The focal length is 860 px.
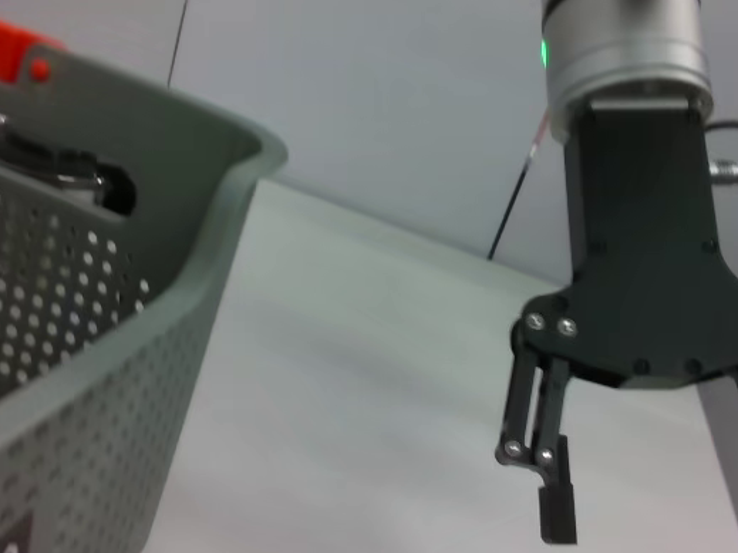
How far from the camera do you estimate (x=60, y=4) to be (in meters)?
0.875

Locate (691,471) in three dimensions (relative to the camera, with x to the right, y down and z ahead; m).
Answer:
(0.223, 0.135, 0.617)

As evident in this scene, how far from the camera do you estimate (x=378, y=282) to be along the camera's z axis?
74.2cm

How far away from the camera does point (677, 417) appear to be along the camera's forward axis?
0.689 metres

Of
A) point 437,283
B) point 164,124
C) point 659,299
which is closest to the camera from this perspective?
point 659,299

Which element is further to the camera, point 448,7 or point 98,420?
point 448,7

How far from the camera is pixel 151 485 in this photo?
33.3 centimetres

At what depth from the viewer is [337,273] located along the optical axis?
0.730m

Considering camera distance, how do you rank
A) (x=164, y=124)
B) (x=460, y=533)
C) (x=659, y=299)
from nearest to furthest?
(x=659, y=299) → (x=164, y=124) → (x=460, y=533)

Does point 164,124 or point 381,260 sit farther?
point 381,260

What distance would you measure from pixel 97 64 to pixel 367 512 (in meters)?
0.257

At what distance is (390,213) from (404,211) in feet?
0.050

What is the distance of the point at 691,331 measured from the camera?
0.294 m

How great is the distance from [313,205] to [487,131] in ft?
0.609

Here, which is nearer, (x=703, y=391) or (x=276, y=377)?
(x=276, y=377)

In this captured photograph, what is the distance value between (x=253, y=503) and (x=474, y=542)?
0.119 m

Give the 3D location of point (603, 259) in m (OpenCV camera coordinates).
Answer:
(0.082, -0.006, 0.307)

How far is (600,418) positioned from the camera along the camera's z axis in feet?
2.109

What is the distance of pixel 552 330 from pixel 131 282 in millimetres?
182

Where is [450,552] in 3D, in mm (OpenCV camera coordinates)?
(41, 140, 446)

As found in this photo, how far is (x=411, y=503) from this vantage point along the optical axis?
47.2 centimetres

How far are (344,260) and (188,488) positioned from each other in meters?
0.364

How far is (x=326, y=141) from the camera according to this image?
34.42 inches
